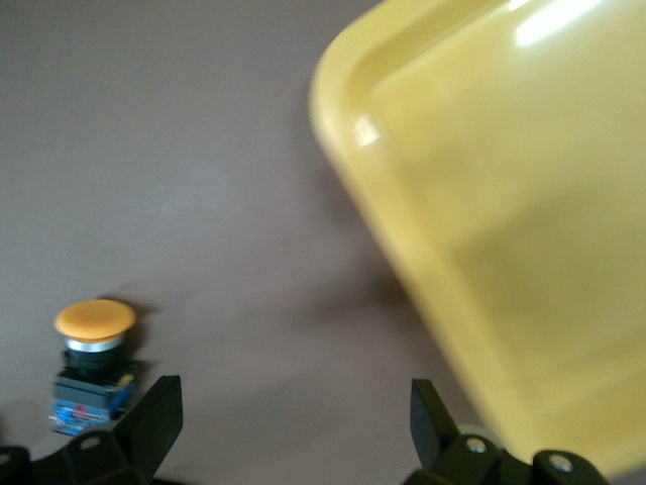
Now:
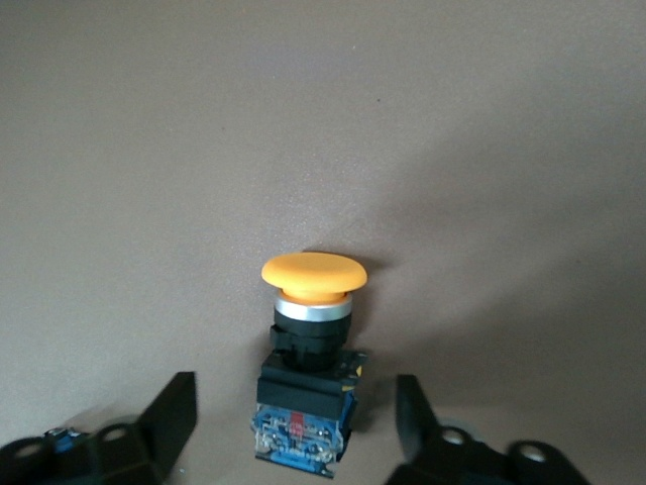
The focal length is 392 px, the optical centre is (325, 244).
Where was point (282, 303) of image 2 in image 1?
[69, 340]
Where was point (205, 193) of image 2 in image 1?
[27, 247]
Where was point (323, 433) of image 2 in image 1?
[96, 416]
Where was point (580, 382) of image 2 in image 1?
[260, 388]
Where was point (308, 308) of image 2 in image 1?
[87, 344]
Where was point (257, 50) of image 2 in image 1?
[68, 155]
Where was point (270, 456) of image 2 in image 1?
[61, 430]
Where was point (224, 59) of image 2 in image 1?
[43, 155]
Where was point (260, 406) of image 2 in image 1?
[55, 400]
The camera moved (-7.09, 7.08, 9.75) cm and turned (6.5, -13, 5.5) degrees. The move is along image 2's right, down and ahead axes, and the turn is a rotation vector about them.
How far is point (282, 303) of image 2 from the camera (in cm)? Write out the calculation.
Match in image 1: (69, 340)
Lens distortion: small
Corrected for the turn = (69, 340) rotated by (-6.5, 13, -5.5) degrees = (186, 394)
Parallax in x = 186 - 282 = -96 px
Pixels from centre = 186 - 325 = -139 px
Depth = (focal length * move right - pixels from centre * move ahead) / parallax = (392 * (-7.09) - (-139) * 9.75) / (-96) = (-2779.28 - (-1355.25)) / (-96) = -1424.03 / (-96) = 14.8 cm
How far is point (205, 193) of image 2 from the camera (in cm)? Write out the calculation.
Match in image 1: (27, 247)
Lens distortion: small
Corrected for the turn = (27, 247) rotated by (-6.5, 13, -5.5) degrees = (150, 310)
Parallax in y = 310 - 193 = 117 px
Pixels from centre = 310 - 244 = 66 px
Depth = (focal length * move down - pixels from centre * move ahead) / parallax = (392 * 7.08 - 66 * 9.75) / 117 = (2775.36 - 643.5) / 117 = 2131.86 / 117 = 18.2 cm
